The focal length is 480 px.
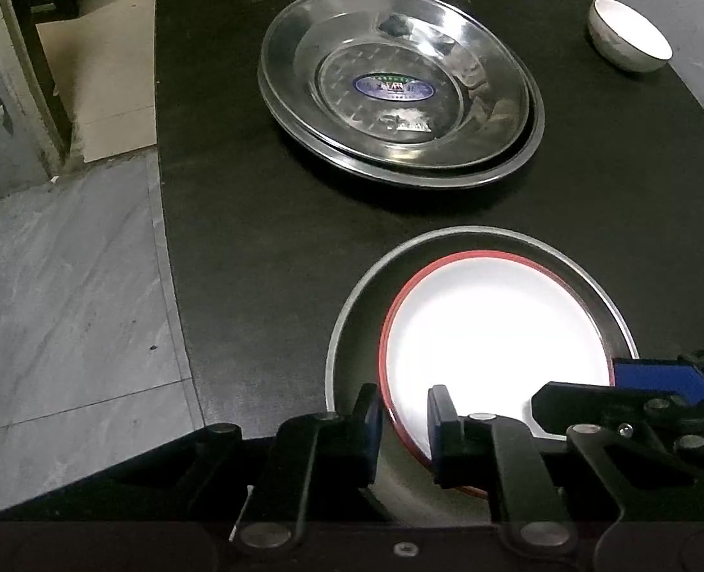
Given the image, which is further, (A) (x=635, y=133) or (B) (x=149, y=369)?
(B) (x=149, y=369)

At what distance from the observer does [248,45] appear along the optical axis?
284 millimetres

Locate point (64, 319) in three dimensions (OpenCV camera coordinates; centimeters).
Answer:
(-63.1, 7.3, 90.8)

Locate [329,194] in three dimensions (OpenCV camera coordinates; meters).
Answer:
(-0.012, -0.047, 0.244)

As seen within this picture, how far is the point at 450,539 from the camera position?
0.058 metres

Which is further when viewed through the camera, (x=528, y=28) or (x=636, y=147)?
(x=528, y=28)

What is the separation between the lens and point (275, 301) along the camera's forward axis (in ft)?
0.707

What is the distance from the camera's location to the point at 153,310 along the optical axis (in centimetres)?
94.9

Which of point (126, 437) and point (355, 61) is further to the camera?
point (126, 437)

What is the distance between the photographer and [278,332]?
0.210 m

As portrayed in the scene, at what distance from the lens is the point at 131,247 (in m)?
0.999

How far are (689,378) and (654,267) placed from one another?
0.464 feet

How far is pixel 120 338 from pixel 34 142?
51.8 cm

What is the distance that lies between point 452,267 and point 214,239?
0.117 metres

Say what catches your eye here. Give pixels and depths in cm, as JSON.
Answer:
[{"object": "black table", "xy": [223, 200], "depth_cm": 23.3}, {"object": "red-rimmed plate", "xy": [497, 328], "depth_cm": 17.2}, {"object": "steel dish", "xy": [350, 328], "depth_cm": 16.2}]

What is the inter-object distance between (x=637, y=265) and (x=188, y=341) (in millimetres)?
257

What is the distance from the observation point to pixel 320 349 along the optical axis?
0.210 m

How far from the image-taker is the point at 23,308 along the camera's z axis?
90.0 centimetres
